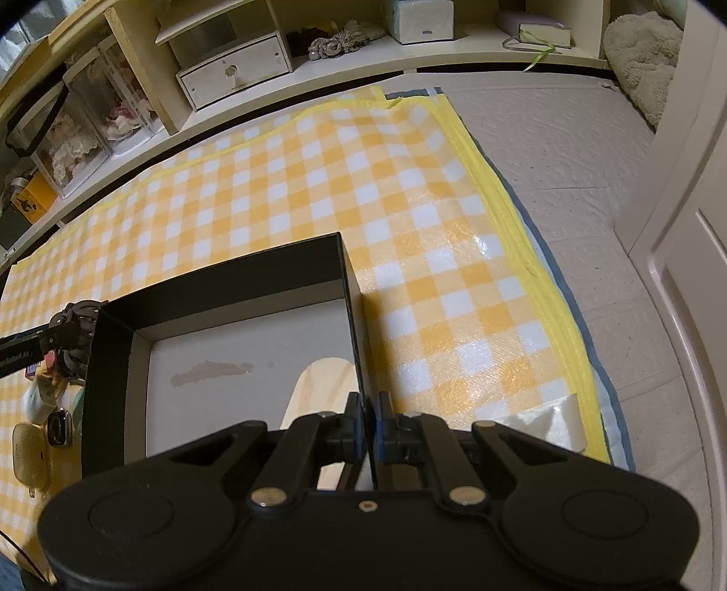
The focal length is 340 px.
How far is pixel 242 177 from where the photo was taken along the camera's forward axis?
313 mm

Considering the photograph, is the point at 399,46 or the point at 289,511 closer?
the point at 289,511

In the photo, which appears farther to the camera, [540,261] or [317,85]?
[317,85]

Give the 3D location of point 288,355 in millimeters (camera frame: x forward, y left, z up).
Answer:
(230, 58, -27)

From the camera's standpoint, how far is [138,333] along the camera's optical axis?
9.38 inches

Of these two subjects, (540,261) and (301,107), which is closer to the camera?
(540,261)

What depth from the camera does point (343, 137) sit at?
0.295 metres

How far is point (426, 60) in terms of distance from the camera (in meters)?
0.369

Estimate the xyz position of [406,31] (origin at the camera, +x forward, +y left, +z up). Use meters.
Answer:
(0.382, -0.053, 0.436)

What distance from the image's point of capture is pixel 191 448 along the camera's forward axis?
66mm

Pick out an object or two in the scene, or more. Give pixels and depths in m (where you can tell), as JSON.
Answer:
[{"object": "smart watch", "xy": [58, 428]}, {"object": "black open box", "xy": [218, 281], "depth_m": 0.206}, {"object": "yellow case", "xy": [27, 449]}]

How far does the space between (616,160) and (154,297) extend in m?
0.473

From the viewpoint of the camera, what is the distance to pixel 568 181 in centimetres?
28.1

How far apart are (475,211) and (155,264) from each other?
11.78 inches

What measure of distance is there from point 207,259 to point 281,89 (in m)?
0.282

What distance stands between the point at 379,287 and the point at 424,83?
31.4cm

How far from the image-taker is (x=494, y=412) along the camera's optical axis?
0.589 ft

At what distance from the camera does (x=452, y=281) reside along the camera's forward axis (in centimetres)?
22.7
